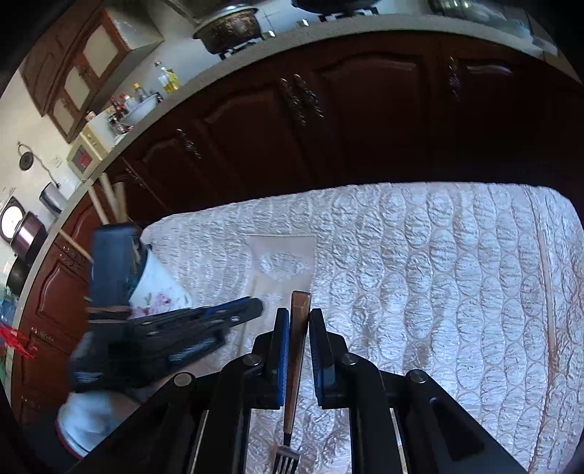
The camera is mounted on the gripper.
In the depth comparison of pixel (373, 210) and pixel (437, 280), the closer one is pixel (437, 280).
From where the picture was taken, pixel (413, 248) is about 21.7 centimetres away.
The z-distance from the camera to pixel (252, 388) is 7.0 centimetres.
